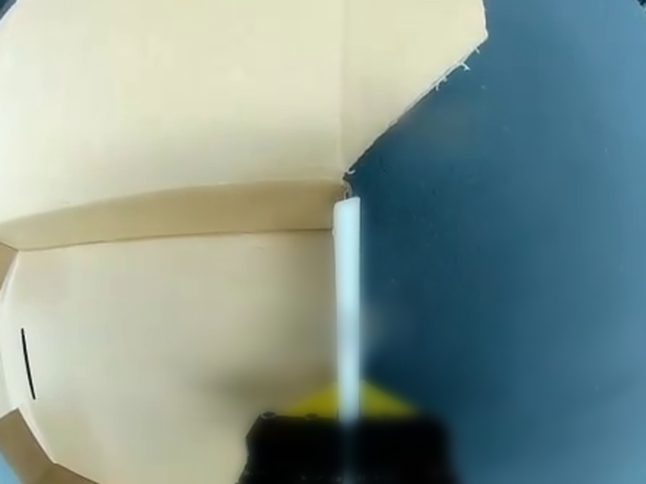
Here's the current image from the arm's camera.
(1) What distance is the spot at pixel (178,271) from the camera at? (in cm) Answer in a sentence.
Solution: Looking through the camera, the spot at pixel (178,271) is about 11 cm away.
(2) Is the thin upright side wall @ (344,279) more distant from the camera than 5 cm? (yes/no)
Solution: yes
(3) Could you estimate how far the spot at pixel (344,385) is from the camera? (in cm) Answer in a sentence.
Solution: The camera is separated from the spot at pixel (344,385) by 7 cm.
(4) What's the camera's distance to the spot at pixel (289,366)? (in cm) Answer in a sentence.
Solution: The range from the camera to the spot at pixel (289,366) is 10 cm.
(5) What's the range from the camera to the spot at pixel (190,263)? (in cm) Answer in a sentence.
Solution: The spot at pixel (190,263) is at a depth of 11 cm.
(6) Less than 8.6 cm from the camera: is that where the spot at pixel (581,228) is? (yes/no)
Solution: no
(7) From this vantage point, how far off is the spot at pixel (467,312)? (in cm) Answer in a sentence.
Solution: The distance from the camera to the spot at pixel (467,312) is 11 cm.
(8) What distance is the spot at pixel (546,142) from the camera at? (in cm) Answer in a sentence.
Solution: The distance between the lens and the spot at pixel (546,142) is 11 cm.
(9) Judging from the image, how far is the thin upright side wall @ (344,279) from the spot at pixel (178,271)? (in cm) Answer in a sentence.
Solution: distance from the thin upright side wall @ (344,279) to the spot at pixel (178,271) is roughly 7 cm
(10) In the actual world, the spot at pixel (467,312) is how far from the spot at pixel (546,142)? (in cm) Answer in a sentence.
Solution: Measured point to point, the spot at pixel (467,312) and the spot at pixel (546,142) are 9 cm apart.
